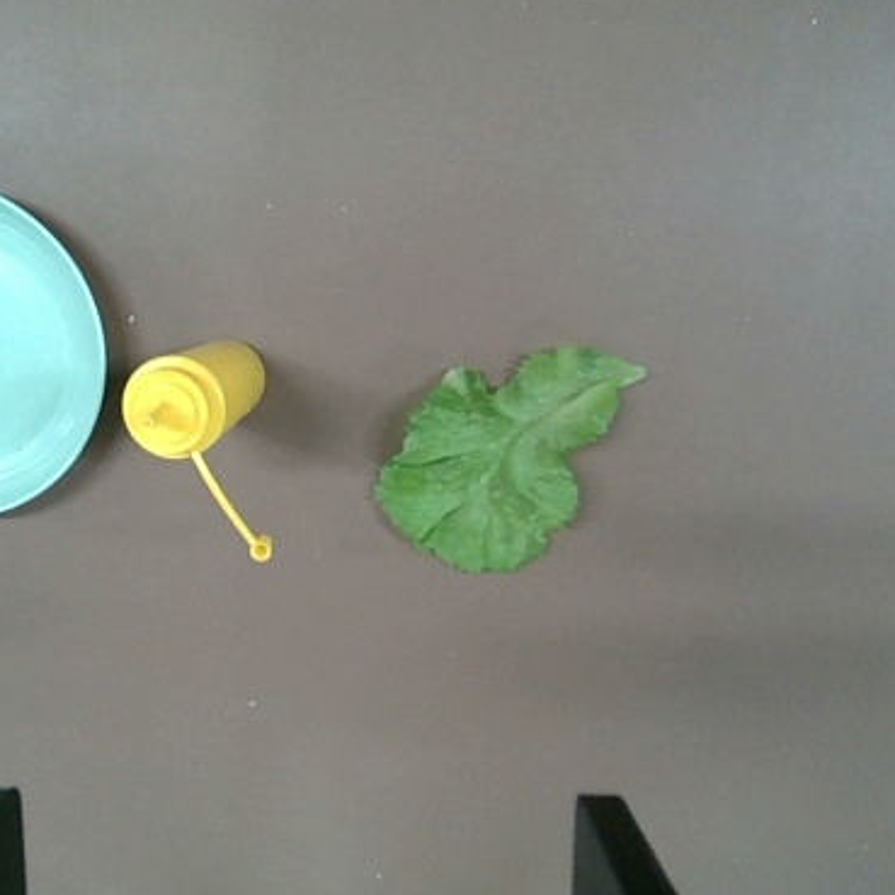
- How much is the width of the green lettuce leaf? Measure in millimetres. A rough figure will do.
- about 101 mm
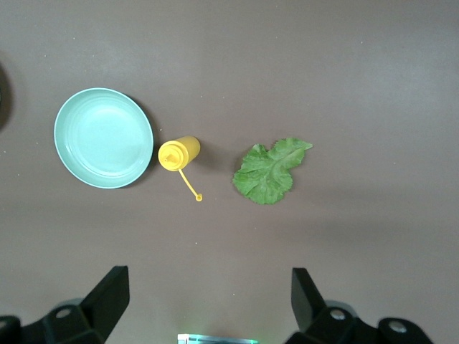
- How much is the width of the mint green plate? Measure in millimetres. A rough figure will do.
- about 196 mm
